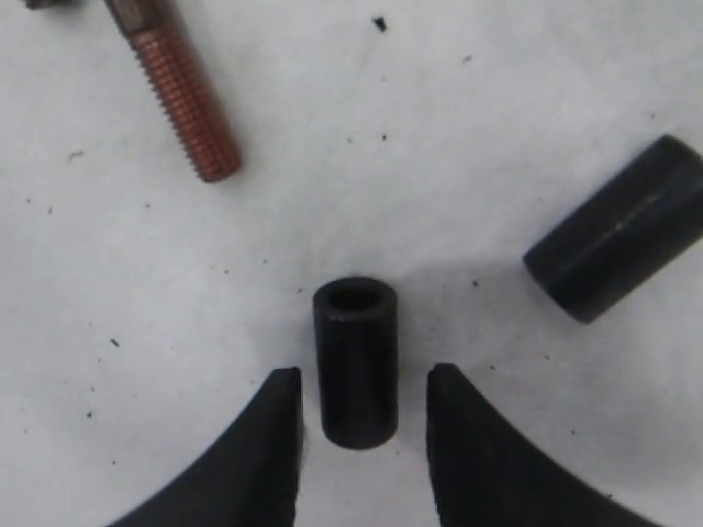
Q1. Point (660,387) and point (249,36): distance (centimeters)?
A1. Around 12.2cm, point to point.

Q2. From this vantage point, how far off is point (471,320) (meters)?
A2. Roughly 0.126m.

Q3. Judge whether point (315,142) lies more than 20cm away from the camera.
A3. Nope.

